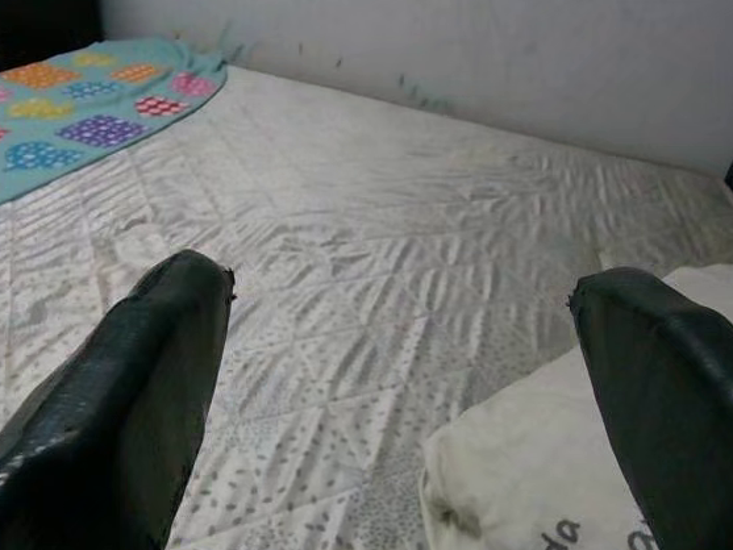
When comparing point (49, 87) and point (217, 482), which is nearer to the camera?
point (217, 482)

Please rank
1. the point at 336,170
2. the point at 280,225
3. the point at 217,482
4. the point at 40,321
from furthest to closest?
the point at 336,170 → the point at 280,225 → the point at 40,321 → the point at 217,482

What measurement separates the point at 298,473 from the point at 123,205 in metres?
0.531

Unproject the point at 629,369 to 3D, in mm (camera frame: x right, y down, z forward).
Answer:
(41, 15, 85)

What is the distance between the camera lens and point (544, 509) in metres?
0.382

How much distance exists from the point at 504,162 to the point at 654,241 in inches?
13.77

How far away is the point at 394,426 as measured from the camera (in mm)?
541

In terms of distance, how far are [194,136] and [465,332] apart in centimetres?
69.1

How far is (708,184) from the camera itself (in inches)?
47.61

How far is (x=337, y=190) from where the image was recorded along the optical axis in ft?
3.114

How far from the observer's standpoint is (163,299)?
7.5 centimetres

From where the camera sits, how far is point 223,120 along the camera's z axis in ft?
3.773

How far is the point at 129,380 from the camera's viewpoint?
61 mm

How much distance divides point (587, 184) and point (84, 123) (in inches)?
40.09

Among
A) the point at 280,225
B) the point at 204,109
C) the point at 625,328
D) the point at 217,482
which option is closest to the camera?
the point at 625,328

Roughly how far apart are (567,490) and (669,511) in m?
0.341

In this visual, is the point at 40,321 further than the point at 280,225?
No

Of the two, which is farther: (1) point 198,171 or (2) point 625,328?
(1) point 198,171

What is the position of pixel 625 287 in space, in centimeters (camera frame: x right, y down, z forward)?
(4.3, 0.2, 9.0)

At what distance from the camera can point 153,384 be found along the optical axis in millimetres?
65

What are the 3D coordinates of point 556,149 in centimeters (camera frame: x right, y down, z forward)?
(45.1, -30.0, 128.2)

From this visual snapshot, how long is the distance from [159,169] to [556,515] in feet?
2.665

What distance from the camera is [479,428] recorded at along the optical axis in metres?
0.453
